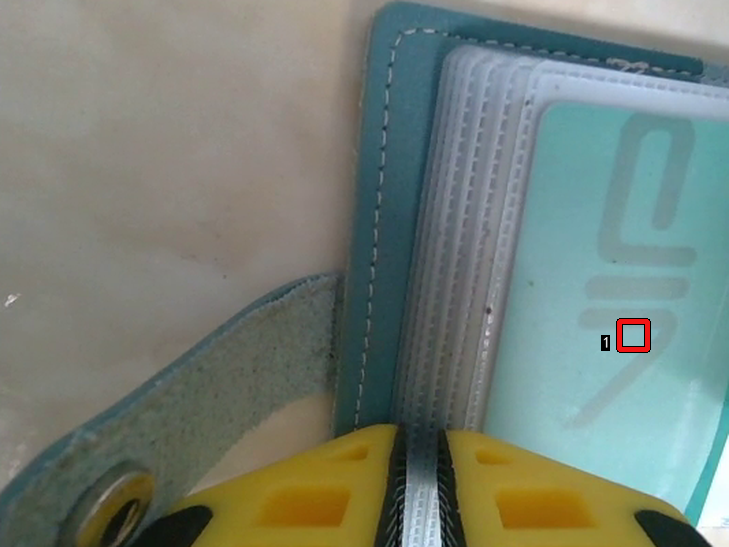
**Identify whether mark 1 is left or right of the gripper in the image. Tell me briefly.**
Easy: right.

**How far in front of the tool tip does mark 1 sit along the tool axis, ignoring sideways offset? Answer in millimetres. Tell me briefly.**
8 mm from the fingertips.

